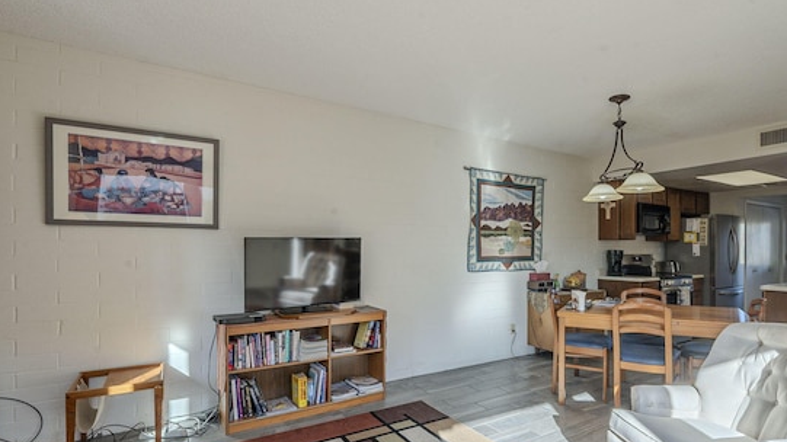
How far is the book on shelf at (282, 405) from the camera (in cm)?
312.1
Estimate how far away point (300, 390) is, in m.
3.15
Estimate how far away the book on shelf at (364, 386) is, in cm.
346.5
